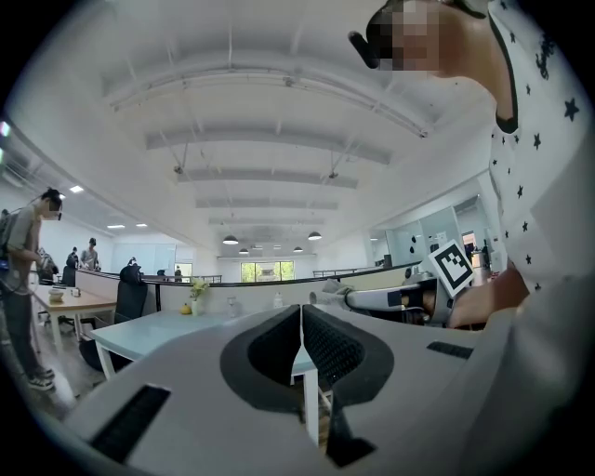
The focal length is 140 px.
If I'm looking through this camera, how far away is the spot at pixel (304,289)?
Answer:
1.28m
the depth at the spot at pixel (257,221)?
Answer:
5.86m
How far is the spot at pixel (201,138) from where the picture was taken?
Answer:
2.05m
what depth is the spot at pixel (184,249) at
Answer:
4.65m
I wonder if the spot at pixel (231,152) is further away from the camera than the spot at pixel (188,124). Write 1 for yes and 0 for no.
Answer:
1
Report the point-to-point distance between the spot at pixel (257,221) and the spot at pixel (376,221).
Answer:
4.54m
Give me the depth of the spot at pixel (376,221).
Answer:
3.79m
